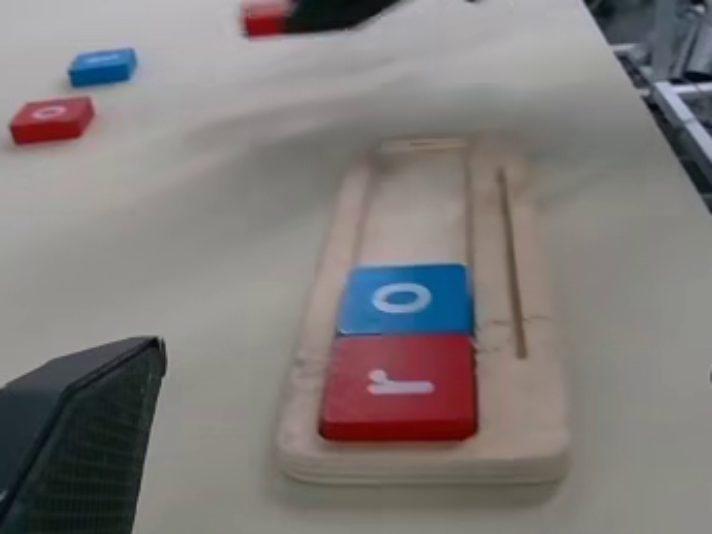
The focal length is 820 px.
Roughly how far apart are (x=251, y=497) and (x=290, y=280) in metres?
0.084

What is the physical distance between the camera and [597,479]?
0.530ft

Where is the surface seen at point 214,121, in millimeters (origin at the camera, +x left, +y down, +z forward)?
(61, -62, 357)

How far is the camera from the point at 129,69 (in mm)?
425

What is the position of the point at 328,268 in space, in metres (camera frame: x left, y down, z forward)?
(0.008, 0.001, 0.230)

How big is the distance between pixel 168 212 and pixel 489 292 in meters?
0.128

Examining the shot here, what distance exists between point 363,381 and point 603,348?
0.062m

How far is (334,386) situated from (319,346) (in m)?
0.022

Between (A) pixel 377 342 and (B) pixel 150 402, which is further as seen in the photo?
(A) pixel 377 342

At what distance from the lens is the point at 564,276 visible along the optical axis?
225 mm

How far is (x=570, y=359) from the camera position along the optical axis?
19.5 centimetres

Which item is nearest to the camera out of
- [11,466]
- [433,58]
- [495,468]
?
[11,466]

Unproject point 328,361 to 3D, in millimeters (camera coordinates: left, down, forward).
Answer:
(7, 23, 192)

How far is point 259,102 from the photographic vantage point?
0.371m

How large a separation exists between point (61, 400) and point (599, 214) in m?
0.207

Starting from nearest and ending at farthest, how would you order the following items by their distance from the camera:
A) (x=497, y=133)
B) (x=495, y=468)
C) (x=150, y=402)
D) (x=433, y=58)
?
(x=150, y=402) → (x=495, y=468) → (x=497, y=133) → (x=433, y=58)

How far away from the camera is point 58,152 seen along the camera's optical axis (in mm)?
348

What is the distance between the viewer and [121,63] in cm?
42.1

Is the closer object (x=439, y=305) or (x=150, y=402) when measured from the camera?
(x=150, y=402)

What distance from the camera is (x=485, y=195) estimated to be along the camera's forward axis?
0.255m

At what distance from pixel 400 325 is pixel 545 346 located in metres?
0.034

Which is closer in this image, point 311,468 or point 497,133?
point 311,468

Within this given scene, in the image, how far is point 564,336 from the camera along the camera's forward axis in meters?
0.203
